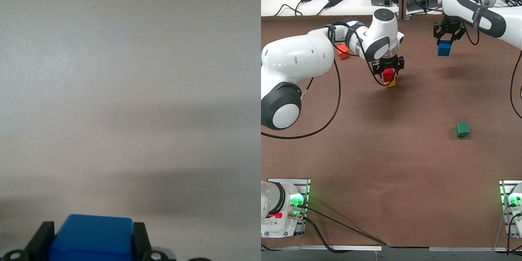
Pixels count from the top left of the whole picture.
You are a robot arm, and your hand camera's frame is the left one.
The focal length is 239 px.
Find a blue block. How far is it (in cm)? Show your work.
Position in the image: (90, 252)
Edges: (49, 254), (132, 254)
Size in pixels = 132 − 49 = 83 px
Real size ≈ 4.6 cm
Depth = focal length × real size / size in pixels = 239 × 4.6 / 83 = 13.2 cm
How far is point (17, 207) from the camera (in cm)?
34.1
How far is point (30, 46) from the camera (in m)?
0.283
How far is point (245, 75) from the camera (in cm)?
26.7
